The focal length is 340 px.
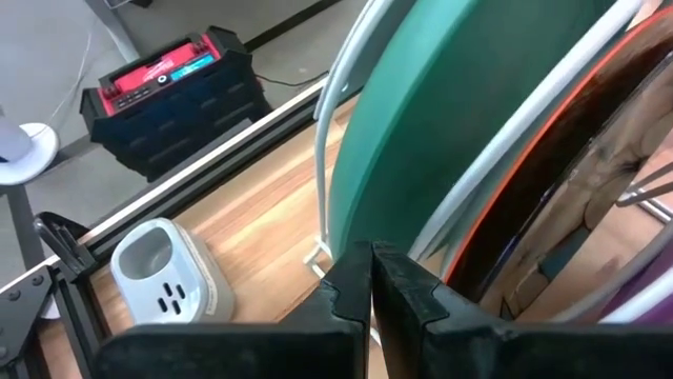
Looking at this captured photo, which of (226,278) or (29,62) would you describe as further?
(29,62)

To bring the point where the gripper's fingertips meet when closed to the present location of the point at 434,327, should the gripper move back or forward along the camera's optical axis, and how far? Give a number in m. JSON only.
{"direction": "back", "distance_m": 0.053}

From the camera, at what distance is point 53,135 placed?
140.6cm

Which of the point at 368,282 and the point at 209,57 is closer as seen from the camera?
the point at 368,282

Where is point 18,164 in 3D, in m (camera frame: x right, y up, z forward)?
(-1.295, 0.113, 1.359)

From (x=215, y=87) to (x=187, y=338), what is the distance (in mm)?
1166

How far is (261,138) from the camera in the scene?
0.340 m

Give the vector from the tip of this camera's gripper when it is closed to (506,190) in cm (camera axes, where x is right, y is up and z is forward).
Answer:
(5.0, 2.0, 1.2)

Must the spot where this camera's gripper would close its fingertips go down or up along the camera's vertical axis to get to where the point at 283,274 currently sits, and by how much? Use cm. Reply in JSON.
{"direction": "down", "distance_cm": 5.2}

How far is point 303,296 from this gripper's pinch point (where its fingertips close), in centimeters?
19.6

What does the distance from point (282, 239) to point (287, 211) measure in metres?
0.028

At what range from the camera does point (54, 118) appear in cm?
148.0

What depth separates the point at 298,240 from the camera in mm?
309

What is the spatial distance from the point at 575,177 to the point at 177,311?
9.90 inches

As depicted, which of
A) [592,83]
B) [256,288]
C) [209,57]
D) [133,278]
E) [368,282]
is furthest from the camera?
[209,57]

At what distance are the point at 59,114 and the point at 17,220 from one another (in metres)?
0.491

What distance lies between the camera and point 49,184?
1348 mm

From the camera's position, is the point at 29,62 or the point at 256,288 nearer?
the point at 256,288

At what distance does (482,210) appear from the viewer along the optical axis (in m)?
0.127

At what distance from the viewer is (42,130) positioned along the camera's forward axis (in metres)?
1.416

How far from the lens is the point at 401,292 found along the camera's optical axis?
0.071 meters

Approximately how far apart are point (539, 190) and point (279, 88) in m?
1.421

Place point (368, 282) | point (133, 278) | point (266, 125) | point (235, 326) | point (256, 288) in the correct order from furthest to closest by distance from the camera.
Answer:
point (266, 125) > point (256, 288) > point (133, 278) > point (368, 282) > point (235, 326)

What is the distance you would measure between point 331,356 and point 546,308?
0.298 m

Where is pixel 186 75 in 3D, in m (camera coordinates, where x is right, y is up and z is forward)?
(-0.450, 0.345, 0.996)

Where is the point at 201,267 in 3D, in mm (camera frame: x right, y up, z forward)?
(-104, -57, 256)

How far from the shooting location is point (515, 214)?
0.122m
